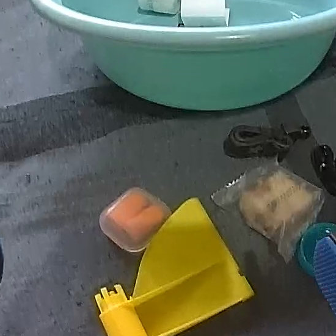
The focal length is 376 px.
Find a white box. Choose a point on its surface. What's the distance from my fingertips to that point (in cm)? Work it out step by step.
Where the fingertips would meet: at (154, 227), depth ≈ 13.1 cm
White box: at (203, 7), depth ≈ 31.3 cm
Forward = object depth - fingertip depth = 31.3 - 13.1 = 18.2 cm
Right of the fingertips ≈ 4.3 cm
Down from the fingertips ≈ -14.0 cm
Total distance = √(forward² + right² + down²) = √(18.2² + 4.3² + (-14.0)²) = 23.4 cm
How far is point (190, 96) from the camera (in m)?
0.243
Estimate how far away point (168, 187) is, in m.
0.230
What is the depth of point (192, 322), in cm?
16.4
